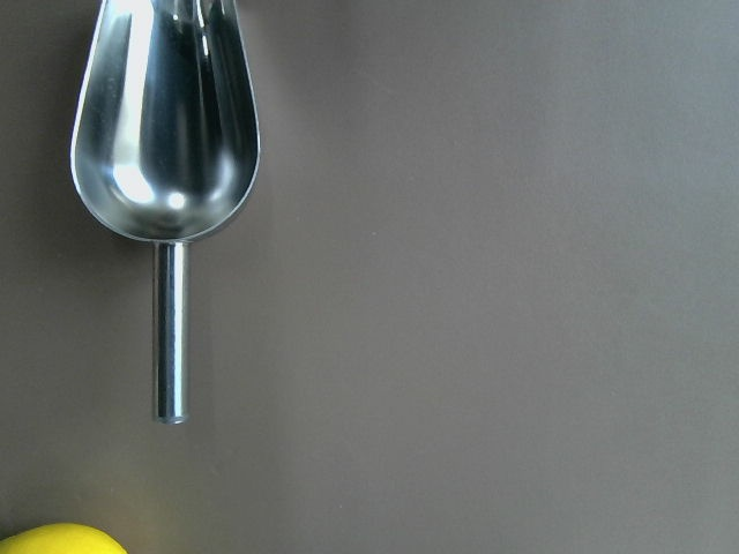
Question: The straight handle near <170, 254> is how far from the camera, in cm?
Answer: 28.1

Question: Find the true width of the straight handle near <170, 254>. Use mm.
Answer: 17

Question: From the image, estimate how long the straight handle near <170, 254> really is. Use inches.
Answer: 3.8

